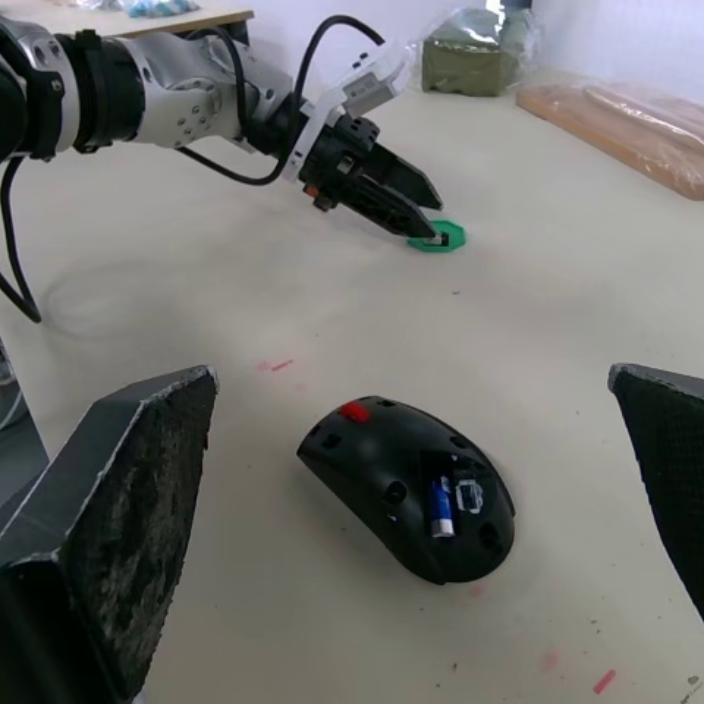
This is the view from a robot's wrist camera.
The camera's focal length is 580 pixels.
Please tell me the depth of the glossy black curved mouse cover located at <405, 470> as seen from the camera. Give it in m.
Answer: Maybe 0.24 m.
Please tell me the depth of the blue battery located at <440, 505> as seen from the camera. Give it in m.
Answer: Maybe 0.23 m.
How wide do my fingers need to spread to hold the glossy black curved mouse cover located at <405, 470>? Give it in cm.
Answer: Somewhere near 6 cm.
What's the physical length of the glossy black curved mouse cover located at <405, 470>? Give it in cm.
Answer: 10 cm or so.
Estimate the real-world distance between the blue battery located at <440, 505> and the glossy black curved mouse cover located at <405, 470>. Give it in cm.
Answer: roughly 2 cm
